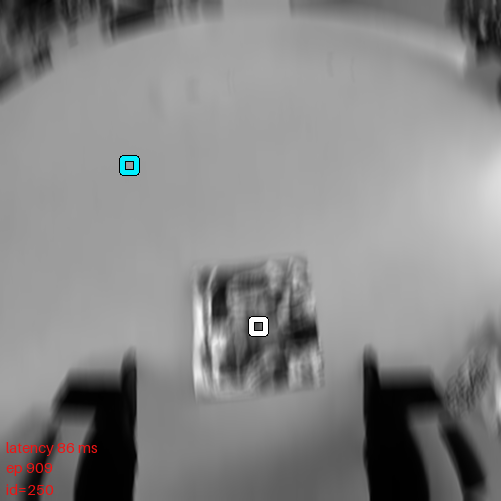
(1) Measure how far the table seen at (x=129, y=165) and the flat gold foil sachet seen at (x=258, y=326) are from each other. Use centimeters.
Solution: 15.6 cm.
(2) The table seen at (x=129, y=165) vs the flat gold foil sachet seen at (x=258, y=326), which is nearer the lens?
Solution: The flat gold foil sachet.
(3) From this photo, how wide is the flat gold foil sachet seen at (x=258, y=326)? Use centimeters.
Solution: 6.3 cm.
